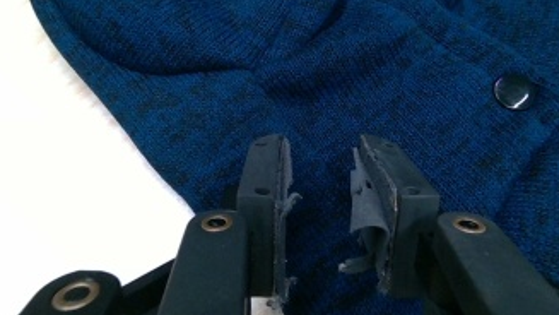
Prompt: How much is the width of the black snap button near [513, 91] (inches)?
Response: 0.5 inches

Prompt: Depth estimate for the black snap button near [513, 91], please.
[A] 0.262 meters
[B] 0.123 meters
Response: B

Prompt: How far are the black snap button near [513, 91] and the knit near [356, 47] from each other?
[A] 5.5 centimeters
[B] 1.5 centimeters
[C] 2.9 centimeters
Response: A

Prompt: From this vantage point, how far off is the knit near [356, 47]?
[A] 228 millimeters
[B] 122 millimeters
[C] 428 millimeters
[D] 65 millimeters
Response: B

